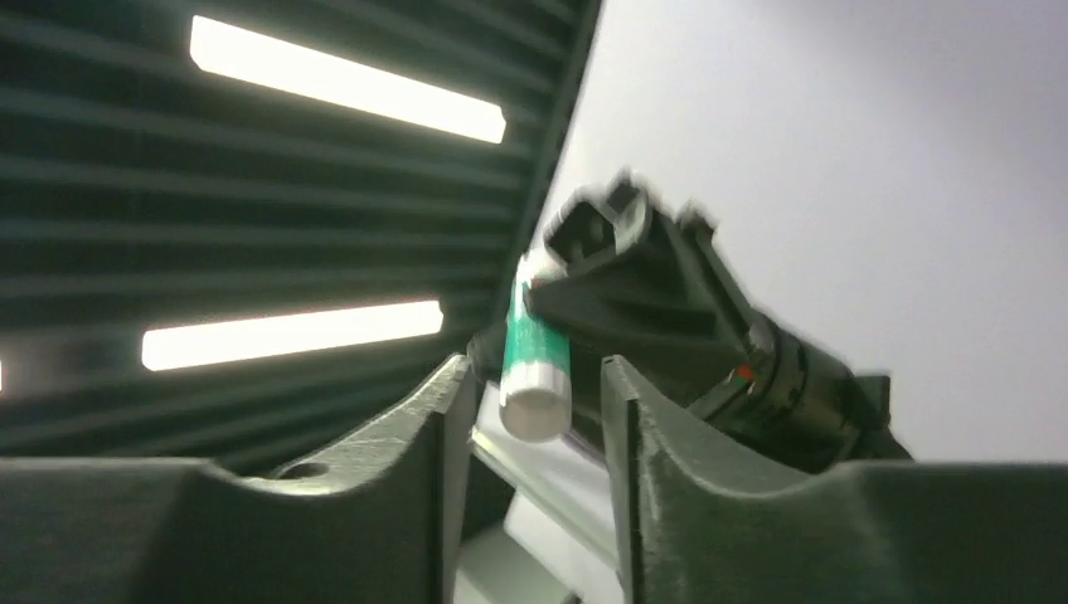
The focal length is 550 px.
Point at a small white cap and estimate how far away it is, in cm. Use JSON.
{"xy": [535, 409], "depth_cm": 14.6}
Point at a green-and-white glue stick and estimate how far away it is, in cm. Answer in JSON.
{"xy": [535, 371], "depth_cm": 14.9}
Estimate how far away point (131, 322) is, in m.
1.716
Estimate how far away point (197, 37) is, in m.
1.576
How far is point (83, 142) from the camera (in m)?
1.469
